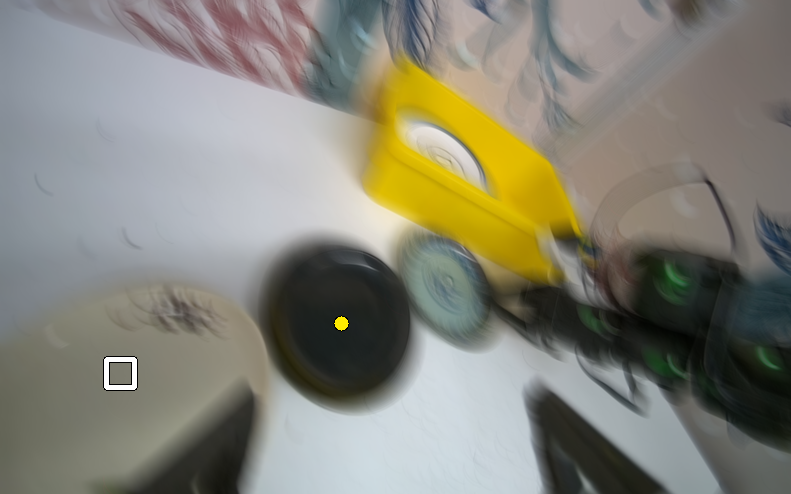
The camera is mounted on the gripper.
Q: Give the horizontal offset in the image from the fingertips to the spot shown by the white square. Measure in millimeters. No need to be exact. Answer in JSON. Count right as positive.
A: {"right_mm": -178}
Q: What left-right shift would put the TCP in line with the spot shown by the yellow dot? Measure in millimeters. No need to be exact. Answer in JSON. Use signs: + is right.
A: {"right_mm": -49}
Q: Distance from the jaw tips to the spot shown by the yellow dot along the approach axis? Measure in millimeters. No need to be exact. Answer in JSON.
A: {"estimate_mm": 150}
